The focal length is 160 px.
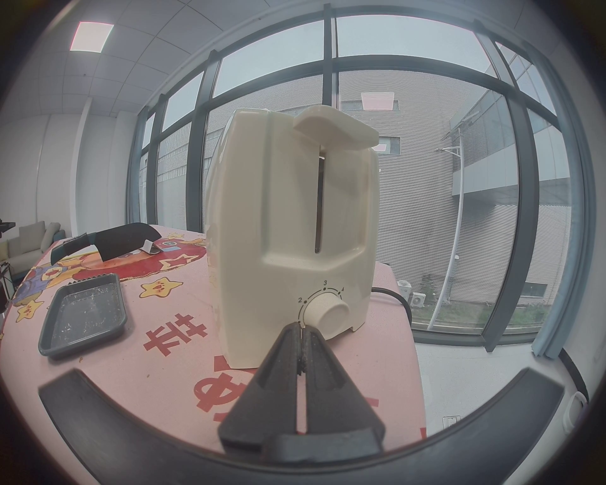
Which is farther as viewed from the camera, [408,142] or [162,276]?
[408,142]

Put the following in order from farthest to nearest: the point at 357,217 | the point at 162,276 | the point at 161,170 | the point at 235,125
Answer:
the point at 161,170, the point at 162,276, the point at 357,217, the point at 235,125

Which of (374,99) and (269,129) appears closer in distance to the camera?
(269,129)

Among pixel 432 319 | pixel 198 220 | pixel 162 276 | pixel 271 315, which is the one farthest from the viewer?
pixel 198 220

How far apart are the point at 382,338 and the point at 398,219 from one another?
96.9 cm

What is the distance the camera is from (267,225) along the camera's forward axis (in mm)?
82

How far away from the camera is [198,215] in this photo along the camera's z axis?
5.428ft

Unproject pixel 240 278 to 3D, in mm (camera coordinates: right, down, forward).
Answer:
(-31, 19, 80)

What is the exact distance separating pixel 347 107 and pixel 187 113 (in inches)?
78.15

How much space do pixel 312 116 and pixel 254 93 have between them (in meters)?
1.81

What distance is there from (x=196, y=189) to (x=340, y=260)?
1.98 meters

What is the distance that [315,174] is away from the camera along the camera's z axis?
0.09 metres

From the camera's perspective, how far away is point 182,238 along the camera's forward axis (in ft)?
1.55

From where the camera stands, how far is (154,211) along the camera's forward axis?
2.15 metres

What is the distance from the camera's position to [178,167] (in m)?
1.77

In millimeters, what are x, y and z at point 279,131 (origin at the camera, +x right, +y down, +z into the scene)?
(-11, -58, 75)

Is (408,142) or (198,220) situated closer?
(408,142)

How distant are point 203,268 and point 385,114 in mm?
1242

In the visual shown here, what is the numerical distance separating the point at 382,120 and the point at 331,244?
1164 mm

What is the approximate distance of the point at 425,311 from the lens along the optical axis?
0.93 m

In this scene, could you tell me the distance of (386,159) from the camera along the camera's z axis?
872 millimetres

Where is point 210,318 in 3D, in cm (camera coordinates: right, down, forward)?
(-8.8, 7.5, 13.9)

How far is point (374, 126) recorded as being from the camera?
853 mm
